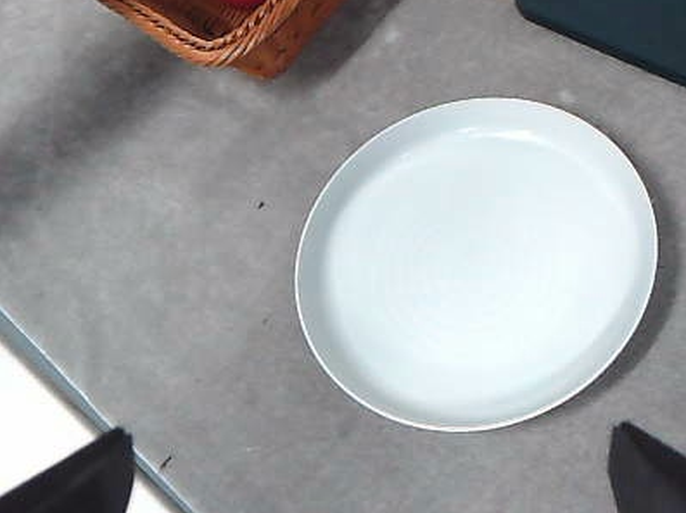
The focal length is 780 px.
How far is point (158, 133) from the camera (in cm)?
52.6
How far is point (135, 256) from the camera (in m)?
0.488
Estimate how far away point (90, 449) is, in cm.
11.1
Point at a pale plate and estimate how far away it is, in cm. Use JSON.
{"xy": [477, 261], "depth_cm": 40.5}
